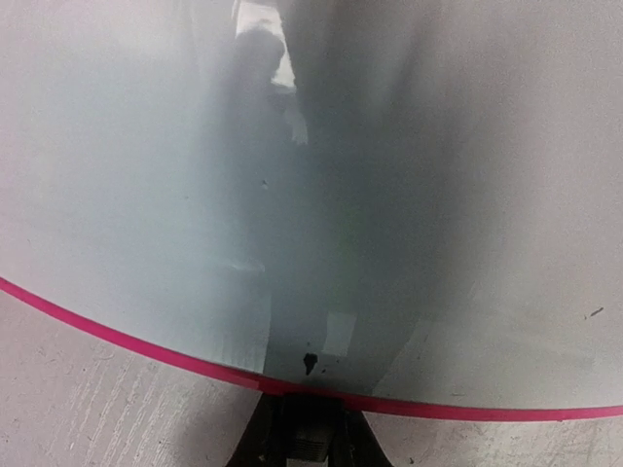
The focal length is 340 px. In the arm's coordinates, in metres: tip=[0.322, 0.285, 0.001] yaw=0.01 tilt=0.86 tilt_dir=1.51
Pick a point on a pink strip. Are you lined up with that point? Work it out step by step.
Pink strip: at (267, 384)
Spot straight below the gripper: (312, 403)
Offset right in the image ~ -0.014 m
Offset up in the image ~ 0.005 m
Image right, in the arm's axes = (cos(yaw), sin(yaw)) = (cos(0.01), sin(0.01)) = (1.000, 0.010)
Image up, in the arm's axes = (-sin(yaw), cos(yaw)) = (-0.010, 1.000)
Move = offset right * image right + offset up * image up = -0.014 * (1.000, 0.010) + 0.005 * (-0.010, 1.000) = (-0.014, 0.005) m
Goal = tip + move = (0.322, 0.285) + (-0.014, 0.005) = (0.308, 0.290) m
Length of the move = sqrt((-0.014)**2 + 0.005**2) = 0.015 m
Lined up (within 0.02 m)? 0.015 < 0.02, so yes
